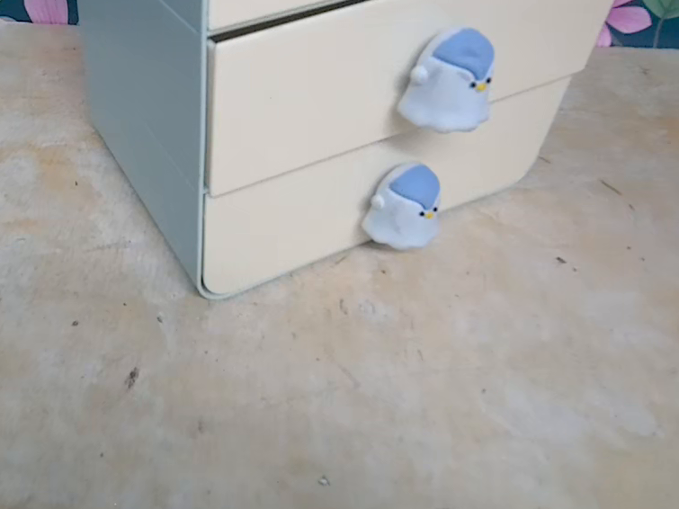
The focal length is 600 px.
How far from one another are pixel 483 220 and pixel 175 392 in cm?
15.6

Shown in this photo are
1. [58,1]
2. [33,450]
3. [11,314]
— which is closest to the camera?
[33,450]

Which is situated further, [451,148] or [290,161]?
[451,148]

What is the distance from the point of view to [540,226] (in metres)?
0.301

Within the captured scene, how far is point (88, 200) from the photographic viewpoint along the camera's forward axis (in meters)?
0.273

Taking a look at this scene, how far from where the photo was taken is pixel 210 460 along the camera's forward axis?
19.7cm

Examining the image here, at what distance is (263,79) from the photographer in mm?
180

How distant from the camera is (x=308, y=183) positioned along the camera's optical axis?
22.1 centimetres

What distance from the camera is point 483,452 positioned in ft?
0.723

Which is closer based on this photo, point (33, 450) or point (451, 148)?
point (33, 450)

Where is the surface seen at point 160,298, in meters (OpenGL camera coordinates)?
(-0.072, -0.017, -0.237)

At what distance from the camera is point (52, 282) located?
0.767ft

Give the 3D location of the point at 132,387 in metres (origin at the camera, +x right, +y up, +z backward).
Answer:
(-0.073, -0.045, -0.209)

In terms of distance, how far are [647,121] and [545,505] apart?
24.0 cm

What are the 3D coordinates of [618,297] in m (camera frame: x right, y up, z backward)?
(0.099, -0.014, -0.278)

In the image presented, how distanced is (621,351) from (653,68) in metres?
0.237

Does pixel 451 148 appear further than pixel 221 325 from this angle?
Yes

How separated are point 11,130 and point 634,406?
12.14 inches

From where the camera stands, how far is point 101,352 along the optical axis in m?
0.216

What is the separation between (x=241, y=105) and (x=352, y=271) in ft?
0.328

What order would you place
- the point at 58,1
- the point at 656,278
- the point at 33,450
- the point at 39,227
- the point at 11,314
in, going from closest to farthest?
the point at 33,450 < the point at 11,314 < the point at 39,227 < the point at 656,278 < the point at 58,1

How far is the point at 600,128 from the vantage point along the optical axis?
370mm

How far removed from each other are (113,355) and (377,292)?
106mm
